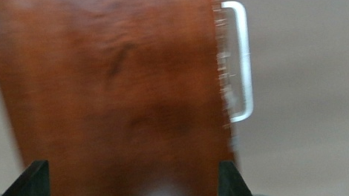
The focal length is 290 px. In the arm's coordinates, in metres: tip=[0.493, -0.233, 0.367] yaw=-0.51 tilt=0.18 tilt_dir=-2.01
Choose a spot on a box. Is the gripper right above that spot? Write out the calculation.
Box: pixel (109, 70)
Spot straight below the gripper: (140, 75)
Offset right in the image ≈ -0.035 m
Offset up in the image ≈ 0.007 m
Image right, in the arm's axes = (cos(yaw), sin(yaw)) = (cos(-0.51), sin(-0.51)) = (0.873, -0.488)
Image up, in the arm's axes = (-sin(yaw), cos(yaw)) = (0.488, 0.873)
Move = offset right × image right + offset up × image up = -0.035 × (0.873, -0.488) + 0.007 × (0.488, 0.873) = (-0.027, 0.023) m
Target = tip + move = (0.493, -0.233) + (-0.027, 0.023) = (0.466, -0.210) m
Length of the move = √((-0.027)² + 0.023²) = 0.035 m
Lined up (within 0.02 m)? 0.035 ≥ 0.02, so no
